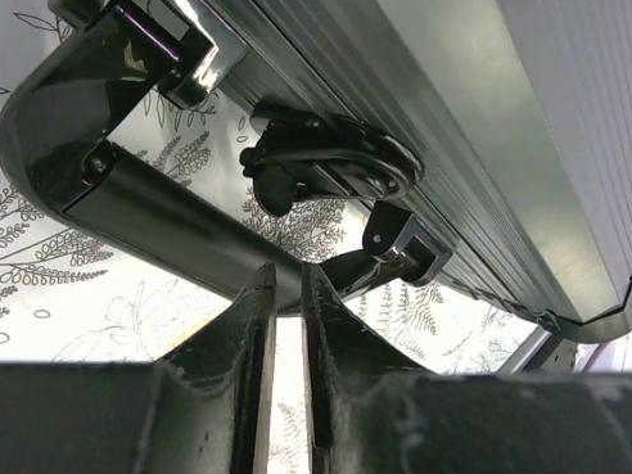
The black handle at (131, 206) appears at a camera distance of 130 mm.
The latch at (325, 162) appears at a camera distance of 132 mm.
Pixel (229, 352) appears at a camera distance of 84 mm.
